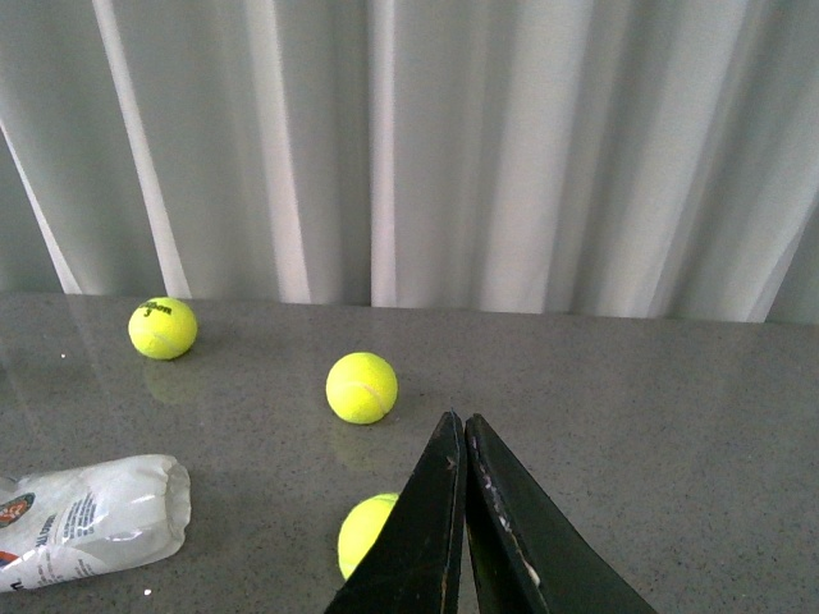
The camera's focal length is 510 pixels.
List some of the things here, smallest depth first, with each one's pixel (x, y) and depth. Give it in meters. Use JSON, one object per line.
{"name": "yellow tennis ball", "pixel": [361, 528], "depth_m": 0.319}
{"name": "white plastic bag", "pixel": [122, 514], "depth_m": 0.339}
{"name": "yellow tennis ball", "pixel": [361, 386], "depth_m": 0.469}
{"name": "yellow tennis ball", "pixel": [164, 328], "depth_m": 0.555}

